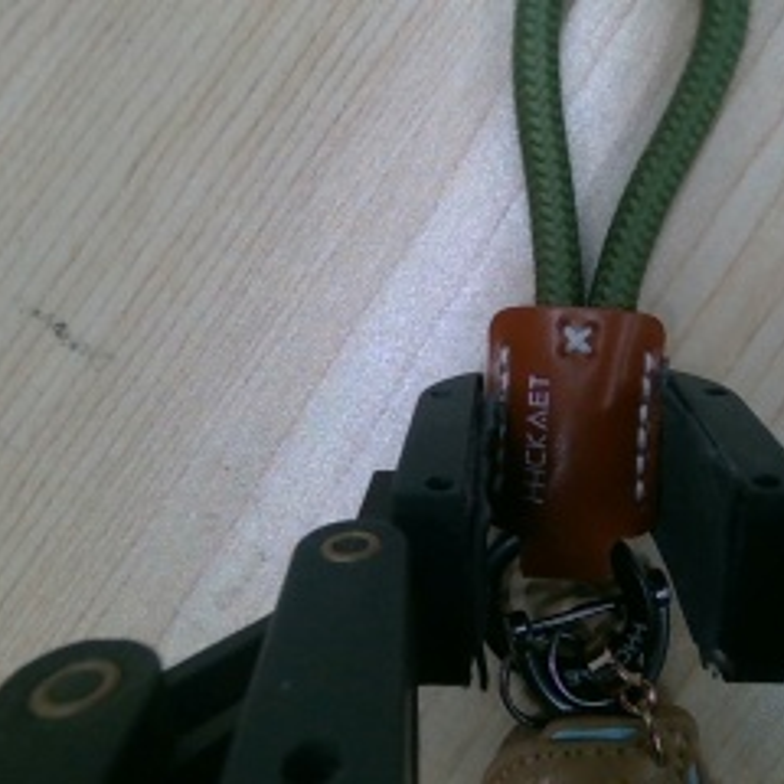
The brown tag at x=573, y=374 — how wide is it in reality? 0.020 m
